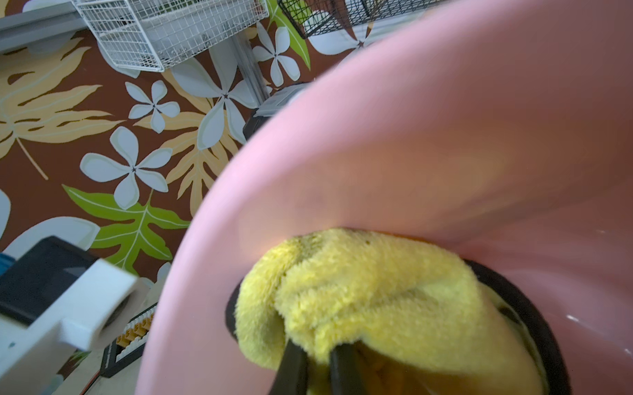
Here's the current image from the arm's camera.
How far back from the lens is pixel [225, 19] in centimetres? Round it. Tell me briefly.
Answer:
I'd estimate 40 cm.
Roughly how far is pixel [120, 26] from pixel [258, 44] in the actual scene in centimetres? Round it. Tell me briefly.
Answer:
About 33 cm, straight-line.
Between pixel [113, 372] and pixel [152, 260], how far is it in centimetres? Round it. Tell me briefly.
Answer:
Just about 21 cm.
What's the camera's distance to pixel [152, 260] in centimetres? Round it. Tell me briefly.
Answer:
That's 52 cm.
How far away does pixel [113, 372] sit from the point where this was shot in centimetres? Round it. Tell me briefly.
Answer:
Maybe 37 cm.
